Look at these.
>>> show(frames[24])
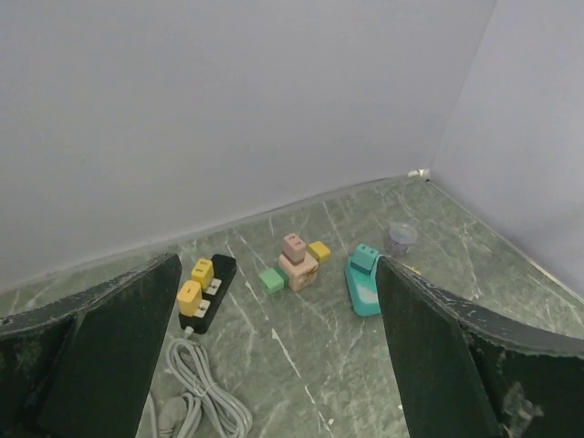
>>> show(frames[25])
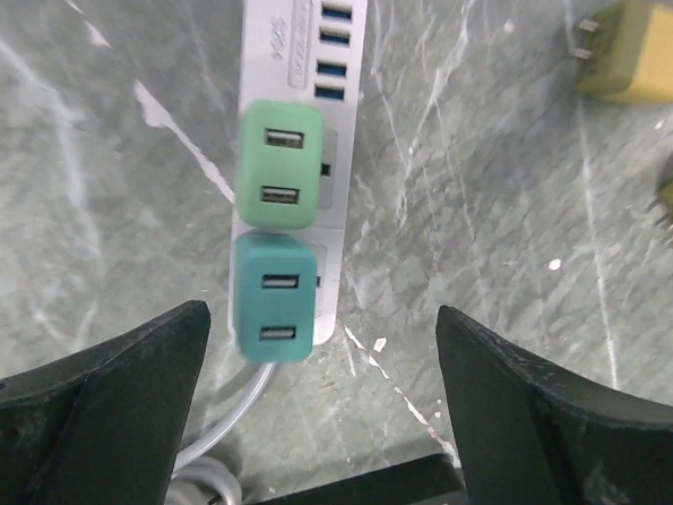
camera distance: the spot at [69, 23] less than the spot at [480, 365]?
nope
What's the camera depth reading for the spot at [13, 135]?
~19.5 cm
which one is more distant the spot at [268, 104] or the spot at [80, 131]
the spot at [80, 131]
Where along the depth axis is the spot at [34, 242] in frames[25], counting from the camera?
~20.4 cm
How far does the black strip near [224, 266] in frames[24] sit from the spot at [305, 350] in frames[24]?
~21.8 cm
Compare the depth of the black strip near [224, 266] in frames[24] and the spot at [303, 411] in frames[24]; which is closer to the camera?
the spot at [303, 411] in frames[24]
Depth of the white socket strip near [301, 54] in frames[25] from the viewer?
~18.0 cm
